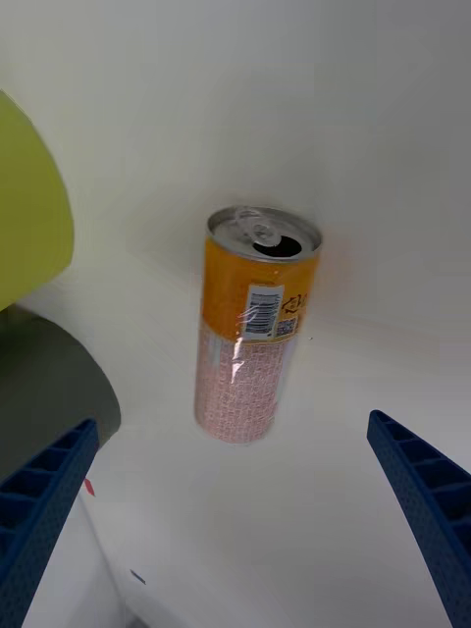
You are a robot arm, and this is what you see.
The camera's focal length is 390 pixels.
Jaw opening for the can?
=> 0.047 meters.
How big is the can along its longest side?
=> 0.132 meters.
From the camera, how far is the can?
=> 0.157 meters.
